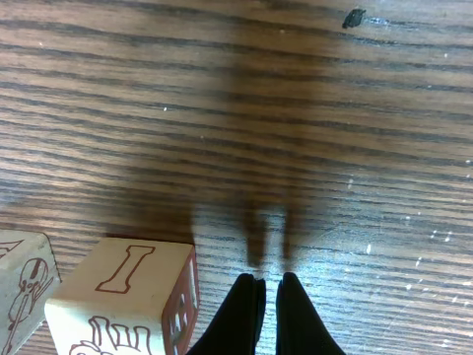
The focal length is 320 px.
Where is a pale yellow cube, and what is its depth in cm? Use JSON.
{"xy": [123, 305], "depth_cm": 7.9}
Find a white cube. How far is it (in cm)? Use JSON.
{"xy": [0, 275], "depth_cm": 9.0}
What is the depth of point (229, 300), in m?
0.077
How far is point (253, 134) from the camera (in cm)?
8.6
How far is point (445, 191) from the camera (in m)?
0.087
